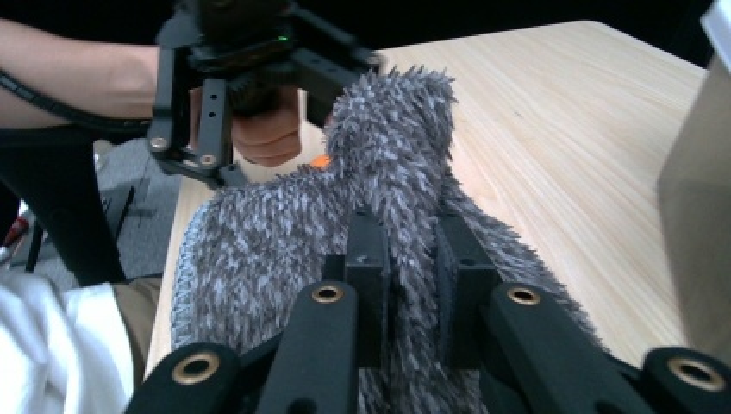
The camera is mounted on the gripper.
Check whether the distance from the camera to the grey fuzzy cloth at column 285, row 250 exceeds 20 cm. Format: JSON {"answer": false}
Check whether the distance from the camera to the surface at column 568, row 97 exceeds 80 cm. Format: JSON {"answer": false}
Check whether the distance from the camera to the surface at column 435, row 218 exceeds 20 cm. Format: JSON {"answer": false}
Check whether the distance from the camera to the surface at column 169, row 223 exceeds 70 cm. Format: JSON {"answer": true}
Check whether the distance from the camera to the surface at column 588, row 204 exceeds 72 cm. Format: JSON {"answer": false}
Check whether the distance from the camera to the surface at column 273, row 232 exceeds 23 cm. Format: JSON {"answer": false}
